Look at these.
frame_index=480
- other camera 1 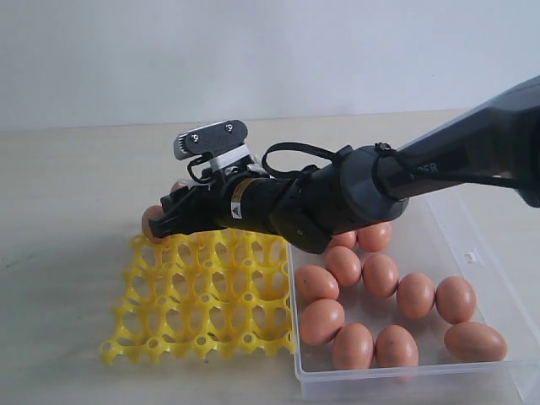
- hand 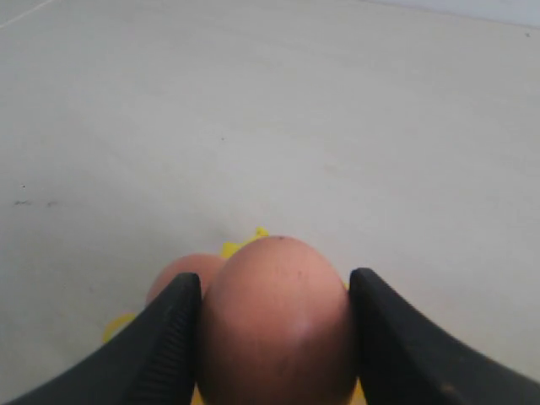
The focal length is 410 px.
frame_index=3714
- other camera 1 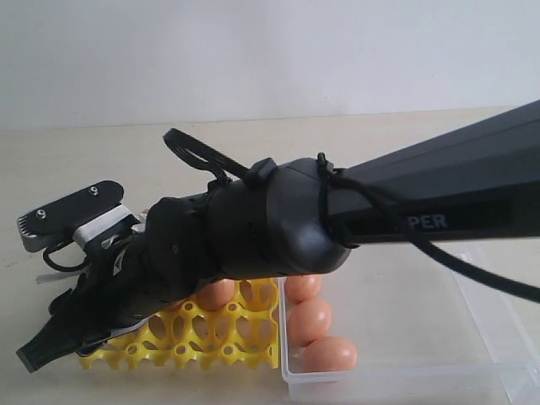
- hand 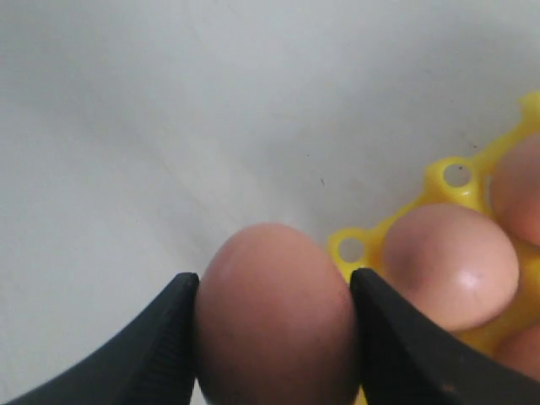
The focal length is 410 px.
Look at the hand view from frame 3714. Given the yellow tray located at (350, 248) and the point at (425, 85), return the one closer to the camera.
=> Looks like the yellow tray located at (350, 248).
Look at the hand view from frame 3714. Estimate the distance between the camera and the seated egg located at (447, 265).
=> That's 12.3 cm.
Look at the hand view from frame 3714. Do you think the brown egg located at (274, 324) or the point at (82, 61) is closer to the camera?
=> The nearer one is the brown egg located at (274, 324).
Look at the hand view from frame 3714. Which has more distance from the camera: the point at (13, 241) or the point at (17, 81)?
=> My answer is the point at (17, 81).
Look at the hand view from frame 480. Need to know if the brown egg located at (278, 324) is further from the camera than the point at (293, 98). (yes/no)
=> No
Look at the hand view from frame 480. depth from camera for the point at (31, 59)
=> The point at (31, 59) sits about 47.1 cm away.
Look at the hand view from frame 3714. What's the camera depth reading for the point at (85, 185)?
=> Maybe 24.8 cm.
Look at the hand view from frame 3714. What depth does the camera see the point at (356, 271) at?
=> About 11.3 cm from the camera.
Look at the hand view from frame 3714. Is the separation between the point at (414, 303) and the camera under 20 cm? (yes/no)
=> Yes
